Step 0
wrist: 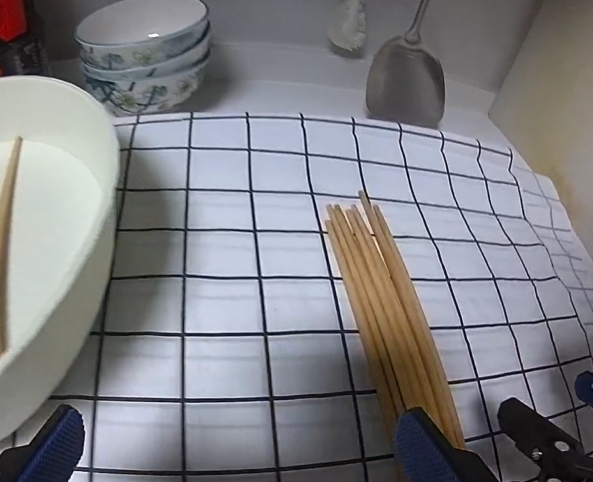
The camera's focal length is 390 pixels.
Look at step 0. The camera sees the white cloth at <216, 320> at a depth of 21.9 cm.
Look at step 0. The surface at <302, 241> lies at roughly 27.1 cm from the camera.
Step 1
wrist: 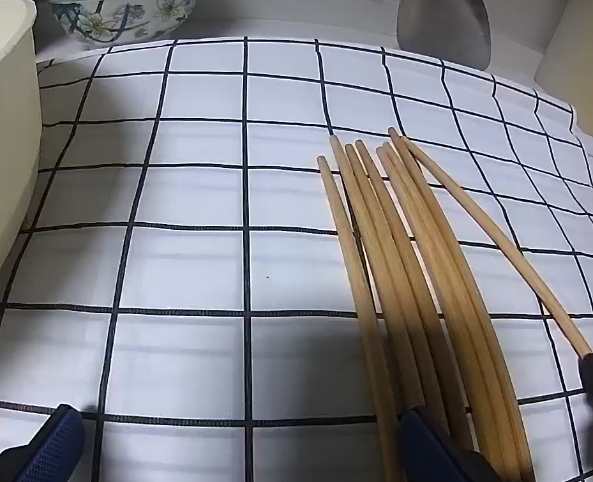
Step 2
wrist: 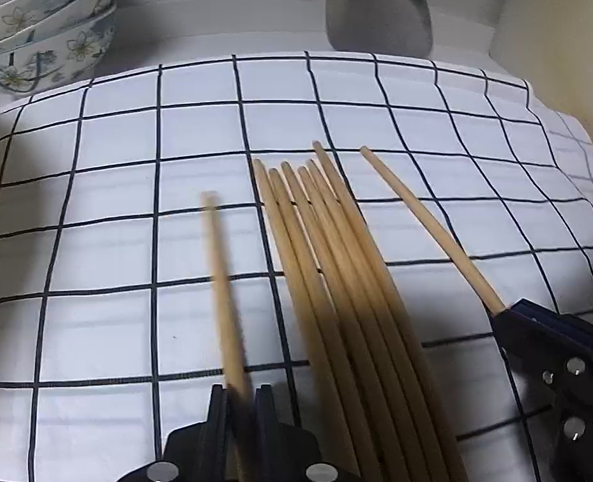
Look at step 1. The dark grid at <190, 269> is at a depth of 14.2 cm.
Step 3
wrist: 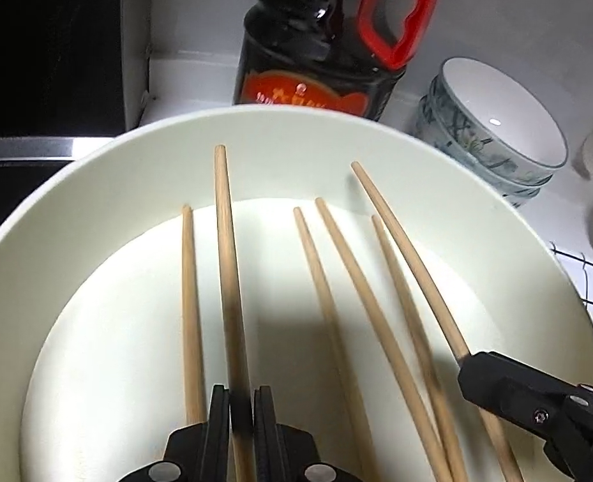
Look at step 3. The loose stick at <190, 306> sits 16.8 cm from the camera.
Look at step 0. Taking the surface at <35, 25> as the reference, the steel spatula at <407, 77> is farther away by 10.6 cm.
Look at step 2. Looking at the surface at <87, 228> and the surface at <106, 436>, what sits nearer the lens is the surface at <106, 436>.
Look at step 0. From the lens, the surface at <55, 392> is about 16.7 cm away.
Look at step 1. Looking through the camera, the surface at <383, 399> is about 12.1 cm away.
